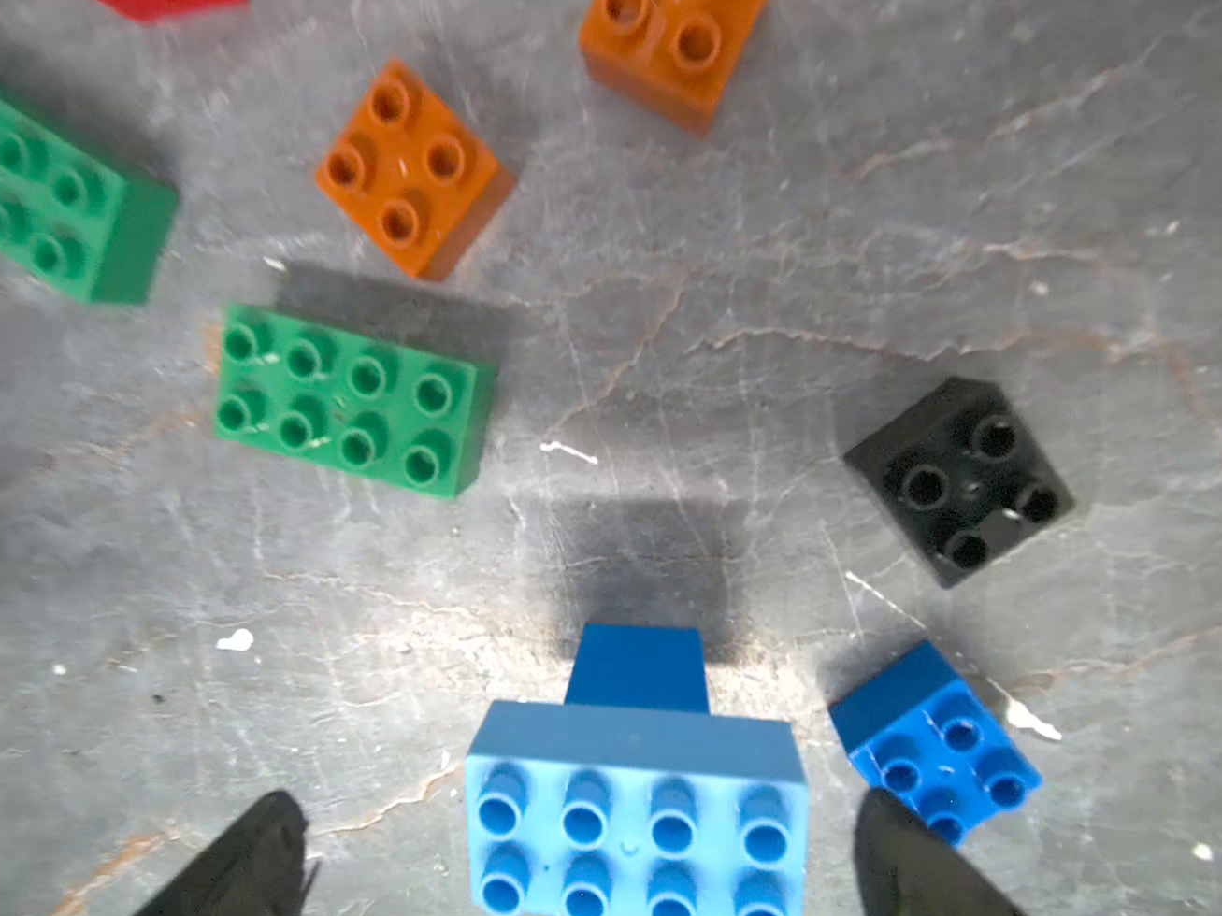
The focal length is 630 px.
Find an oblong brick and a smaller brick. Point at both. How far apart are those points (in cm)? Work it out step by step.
Oblong brick: at (632, 835), depth ≈ 12.1 cm
Smaller brick: at (635, 670), depth ≈ 15.2 cm
Offset across the image ≈ 2.0 cm
Depth offset = 15.2 − 12.1 = 3.1 cm
Total distance = √(offset across the image² + depth offset²) = √(2.0² + 3.1²) = 3.7 cm
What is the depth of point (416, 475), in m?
0.148
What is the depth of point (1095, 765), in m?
0.162
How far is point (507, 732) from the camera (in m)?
0.128
